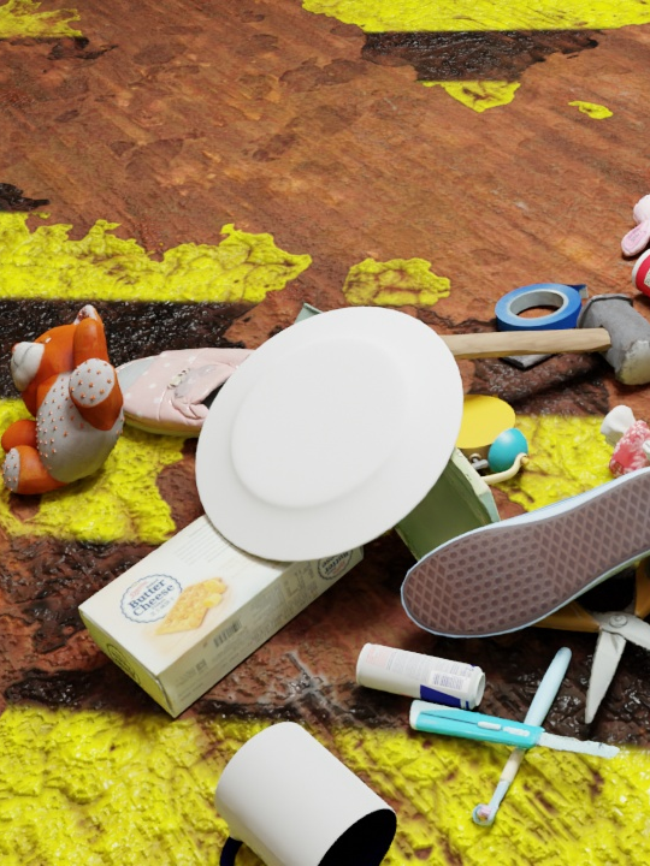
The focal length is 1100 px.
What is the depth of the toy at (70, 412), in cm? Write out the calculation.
Edge pixels: (86, 305), (85, 477)
True span ≈ 16.3 cm
Span in pixels = sqrt((86 - 85)^2 + (477 - 305)^2) = 172 px
Distance from the camera = focal length * true span / span in pixels = 1100 * 16.3 / 172 = 104.2 cm
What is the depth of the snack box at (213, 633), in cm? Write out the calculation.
Edge pixels: (166, 712), (361, 547)
True span ≈ 20.8 cm
Span in pixels = sqrt((361 - 166)^2 + (712 - 547)^2) = 255 px
Distance from the camera = focal length * true span / span in pixels = 1100 * 20.8 / 255 = 89.7 cm
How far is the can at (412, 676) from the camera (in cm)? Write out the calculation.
Edge pixels: (356, 662), (484, 690)
True span ≈ 9.9 cm
Span in pixels = sqrt((484 - 356)^2 + (690 - 662)^2) = 131 px
Distance from the camera = focal length * true span / span in pixels = 1100 * 9.9 / 131 = 83.1 cm
